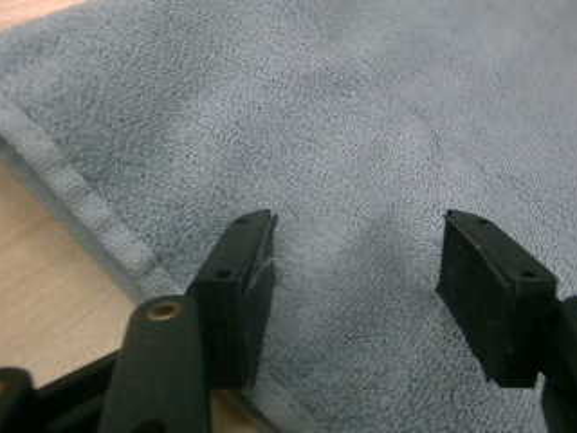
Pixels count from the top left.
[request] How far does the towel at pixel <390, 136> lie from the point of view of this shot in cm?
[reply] About 13.5 cm
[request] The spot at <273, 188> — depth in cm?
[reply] About 11.1 cm
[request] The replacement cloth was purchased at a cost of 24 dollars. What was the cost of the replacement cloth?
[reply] 24 dollars
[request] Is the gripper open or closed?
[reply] The gripper is open.
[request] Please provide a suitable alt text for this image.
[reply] A black robotic gripper is positioned above a grey-blue towel on a light wooden surface.
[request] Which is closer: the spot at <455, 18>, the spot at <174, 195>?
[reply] The spot at <174, 195>
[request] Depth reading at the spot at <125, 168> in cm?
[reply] About 10.1 cm
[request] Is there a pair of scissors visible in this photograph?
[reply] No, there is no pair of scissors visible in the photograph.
